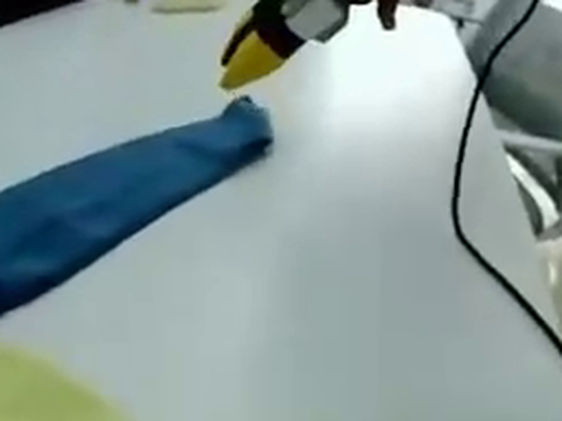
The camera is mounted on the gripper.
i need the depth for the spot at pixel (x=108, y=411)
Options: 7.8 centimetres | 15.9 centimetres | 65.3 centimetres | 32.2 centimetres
15.9 centimetres
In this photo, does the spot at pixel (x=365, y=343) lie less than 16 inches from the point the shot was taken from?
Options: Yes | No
Yes
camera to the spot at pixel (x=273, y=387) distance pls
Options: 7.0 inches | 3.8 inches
7.0 inches
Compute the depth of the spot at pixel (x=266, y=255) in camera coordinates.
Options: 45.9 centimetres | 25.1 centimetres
25.1 centimetres
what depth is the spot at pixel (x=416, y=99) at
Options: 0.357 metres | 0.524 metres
0.524 metres
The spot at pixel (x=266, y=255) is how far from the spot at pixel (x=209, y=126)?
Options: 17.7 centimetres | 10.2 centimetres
17.7 centimetres
